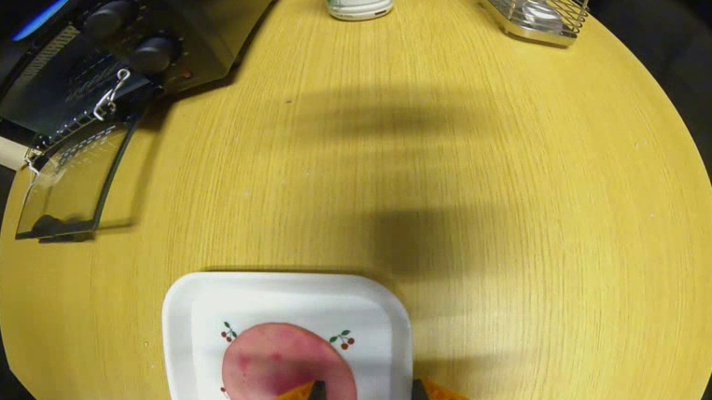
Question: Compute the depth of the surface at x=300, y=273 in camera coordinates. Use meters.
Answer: The surface at x=300, y=273 sits about 0.161 meters away.

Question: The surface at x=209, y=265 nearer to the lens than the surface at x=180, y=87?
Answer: Yes.

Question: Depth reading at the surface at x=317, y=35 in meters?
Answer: That's 0.244 meters.

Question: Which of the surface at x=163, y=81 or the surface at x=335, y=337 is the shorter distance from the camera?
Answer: I'd say the surface at x=335, y=337.

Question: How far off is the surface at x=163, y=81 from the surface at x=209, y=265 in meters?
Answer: Straight line: 0.187 meters.

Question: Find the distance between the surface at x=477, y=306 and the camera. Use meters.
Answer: Close to 0.150 meters.

